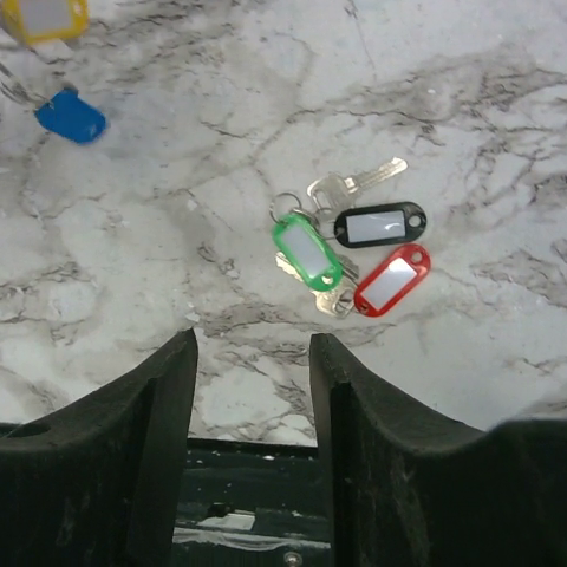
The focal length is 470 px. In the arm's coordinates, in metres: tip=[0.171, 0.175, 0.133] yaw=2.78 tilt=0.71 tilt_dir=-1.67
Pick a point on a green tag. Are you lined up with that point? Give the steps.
Green tag: at (310, 254)
Going straight down, the gripper lands at: (303, 277)
Error right in the picture ≈ 0.004 m
Error up in the picture ≈ 0.013 m
Picture right, in the arm's axes = (cos(yaw), sin(yaw)) = (cos(2.78), sin(2.78)) = (-0.935, 0.354)
Picture up, in the arm's axes = (-sin(yaw), cos(yaw)) = (-0.354, -0.935)
Move = error right × picture right + error up × picture up = 0.004 × (-0.935, 0.354) + 0.013 × (-0.354, -0.935) = (-0.008, -0.011) m
Goal = tip + move = (0.171, 0.175) + (-0.008, -0.011) = (0.163, 0.164) m
Length of the move = √((-0.008)² + (-0.011)²) = 0.014 m
Lined up (within 0.02 m)? 0.014 < 0.02, so yes
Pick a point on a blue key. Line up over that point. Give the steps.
Blue key: at (67, 117)
Going straight down, the gripper lands at: (303, 277)
Error right in the picture ≈ -0.136 m
Error up in the picture ≈ 0.090 m
Picture right, in the arm's axes = (cos(yaw), sin(yaw)) = (cos(2.78), sin(2.78)) = (-0.935, 0.354)
Picture up, in the arm's axes = (-sin(yaw), cos(yaw)) = (-0.354, -0.935)
Move = error right × picture right + error up × picture up = -0.136 × (-0.935, 0.354) + 0.090 × (-0.354, -0.935) = (0.095, -0.132) m
Goal = tip + move = (0.171, 0.175) + (0.095, -0.132) = (0.266, 0.043) m
Length of the move = √(0.095² + (-0.132)²) = 0.163 m
Lined up already (within 0.02 m)? 0.163 ≥ 0.02, so no
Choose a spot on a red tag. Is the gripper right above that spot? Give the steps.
Red tag: at (398, 274)
Going straight down, the gripper lands at: (303, 277)
Error right in the picture ≈ 0.051 m
Error up in the picture ≈ 0.003 m
Picture right, in the arm's axes = (cos(yaw), sin(yaw)) = (cos(2.78), sin(2.78)) = (-0.935, 0.354)
Picture up, in the arm's axes = (-sin(yaw), cos(yaw)) = (-0.354, -0.935)
Move = error right × picture right + error up × picture up = 0.051 × (-0.935, 0.354) + 0.003 × (-0.354, -0.935) = (-0.049, 0.015) m
Goal = tip + move = (0.171, 0.175) + (-0.049, 0.015) = (0.122, 0.190) m
Length of the move = √((-0.049)² + 0.015²) = 0.051 m
Lined up (within 0.02 m)? 0.051 ≥ 0.02, so no
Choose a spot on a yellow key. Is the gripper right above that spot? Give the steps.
Yellow key: at (33, 20)
Going straight down, the gripper lands at: (303, 277)
Error right in the picture ≈ -0.153 m
Error up in the picture ≈ 0.142 m
Picture right, in the arm's axes = (cos(yaw), sin(yaw)) = (cos(2.78), sin(2.78)) = (-0.935, 0.354)
Picture up, in the arm's axes = (-sin(yaw), cos(yaw)) = (-0.354, -0.935)
Move = error right × picture right + error up × picture up = -0.153 × (-0.935, 0.354) + 0.142 × (-0.354, -0.935) = (0.093, -0.187) m
Goal = tip + move = (0.171, 0.175) + (0.093, -0.187) = (0.264, -0.012) m
Length of the move = √(0.093² + (-0.187)²) = 0.209 m
Lined up (within 0.02 m)? 0.209 ≥ 0.02, so no
